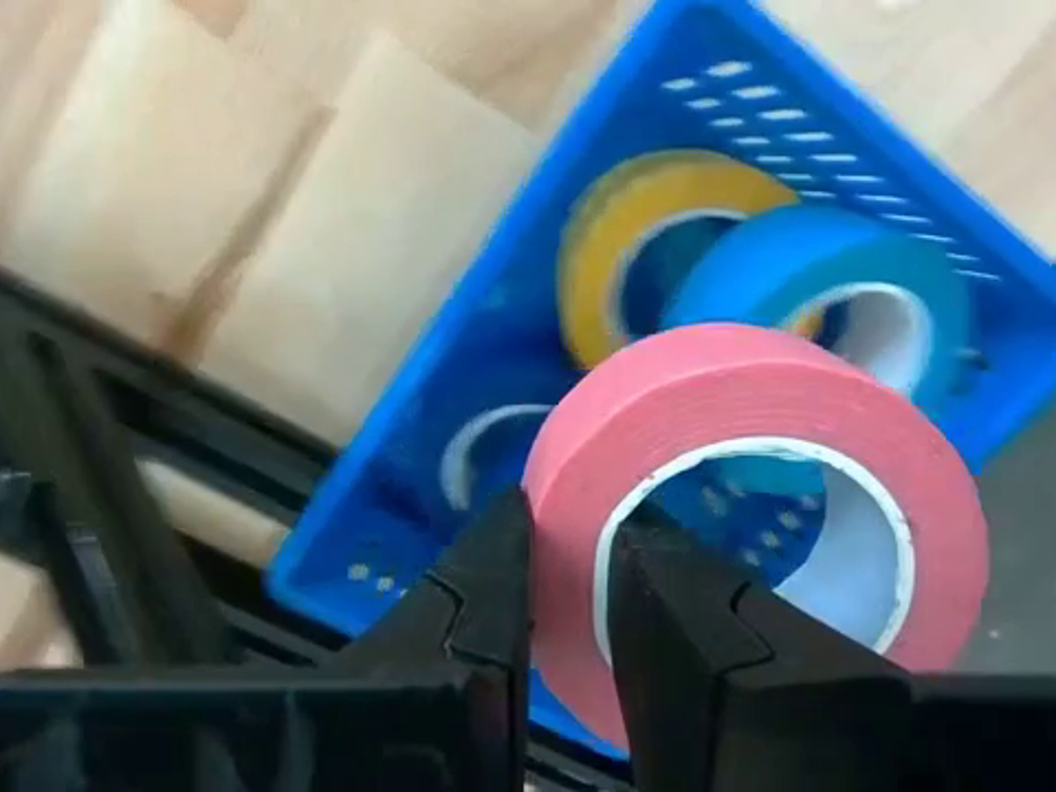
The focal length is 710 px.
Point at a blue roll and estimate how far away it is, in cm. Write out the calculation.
Position in the image: (808, 260)
Edge pixels: (708, 253), (966, 340)
Apparent span = √((966 − 708)² + (340 − 253)²) = 272 px
Real span ≈ 5.8 cm
Distance from the camera = focal length × real span ÷ apparent span = 710 × 5.8 ÷ 272 = 15.1 cm
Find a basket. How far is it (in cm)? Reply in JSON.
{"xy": [711, 84], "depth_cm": 14.4}
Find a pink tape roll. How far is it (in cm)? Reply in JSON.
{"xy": [716, 392], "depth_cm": 8.7}
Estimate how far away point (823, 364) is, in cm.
8.7
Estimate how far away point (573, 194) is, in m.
0.17
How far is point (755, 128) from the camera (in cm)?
15.1
